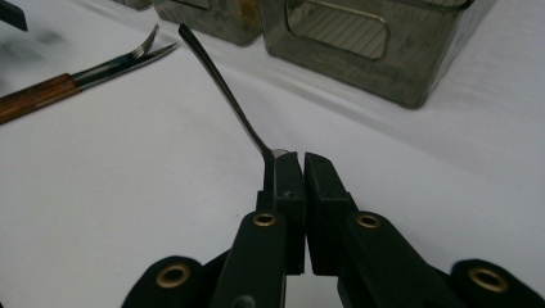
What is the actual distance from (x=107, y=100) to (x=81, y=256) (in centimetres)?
15.0

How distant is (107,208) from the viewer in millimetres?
190

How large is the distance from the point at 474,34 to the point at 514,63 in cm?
4.5

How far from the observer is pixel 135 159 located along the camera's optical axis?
8.40 inches

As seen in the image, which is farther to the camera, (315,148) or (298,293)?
(315,148)

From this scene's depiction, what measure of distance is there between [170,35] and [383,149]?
0.266m

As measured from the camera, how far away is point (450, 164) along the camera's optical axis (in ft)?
0.560

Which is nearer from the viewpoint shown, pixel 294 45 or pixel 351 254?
pixel 351 254

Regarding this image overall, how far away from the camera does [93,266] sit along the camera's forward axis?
16.7 cm

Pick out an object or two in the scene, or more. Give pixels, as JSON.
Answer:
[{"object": "metal spoon", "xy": [221, 87]}]

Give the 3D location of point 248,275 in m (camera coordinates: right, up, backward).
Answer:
(-0.004, -0.023, -0.053)

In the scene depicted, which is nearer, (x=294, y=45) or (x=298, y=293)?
(x=298, y=293)

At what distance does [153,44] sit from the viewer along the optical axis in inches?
12.22

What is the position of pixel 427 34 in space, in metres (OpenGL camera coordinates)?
(0.091, 0.070, -0.162)

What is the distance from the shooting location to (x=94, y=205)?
19.3 cm

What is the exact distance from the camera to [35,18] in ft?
1.317

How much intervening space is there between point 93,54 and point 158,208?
0.239 metres

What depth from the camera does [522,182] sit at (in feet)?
0.518
